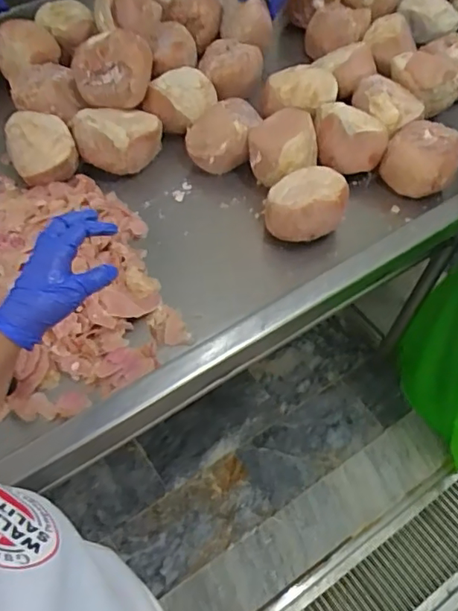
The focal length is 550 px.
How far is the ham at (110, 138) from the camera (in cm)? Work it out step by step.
Endpoints: (69, 128), (162, 128)
Actual span ≈ 16.4 cm
Span in the image = 162 − 69 = 93 px
Depth = focal length × actual span ÷ span in the image = 550 × 16.4 ÷ 93 = 97.0 cm
